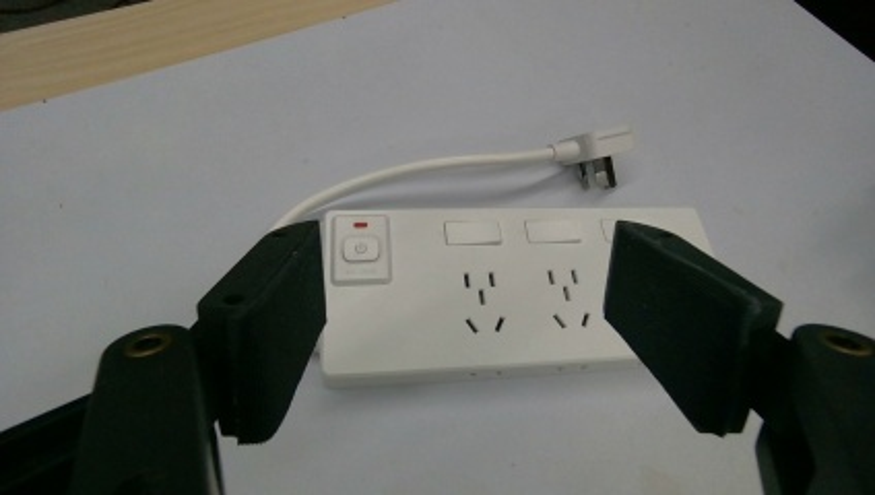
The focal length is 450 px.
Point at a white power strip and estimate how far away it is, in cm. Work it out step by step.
Pixel: (465, 287)
Opposite edges: (513, 211), (515, 374)
Size in pixels = √((515 − 513)² + (374 − 211)²) = 163 px
Actual size ≈ 8.6 cm
Distance = focal length × actual size ÷ size in pixels = 450 × 8.6 ÷ 163 = 23.7 cm
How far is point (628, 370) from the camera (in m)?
0.237
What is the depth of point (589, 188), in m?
0.288
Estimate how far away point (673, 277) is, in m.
0.087
